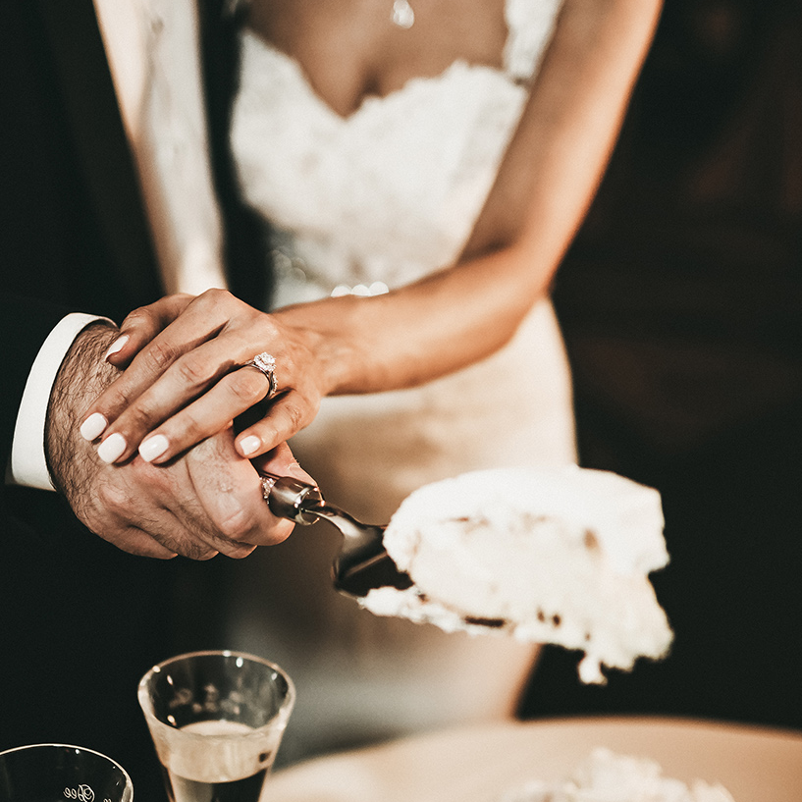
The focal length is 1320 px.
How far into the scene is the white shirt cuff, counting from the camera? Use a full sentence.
The image puts the white shirt cuff at a depth of 66.2 cm.
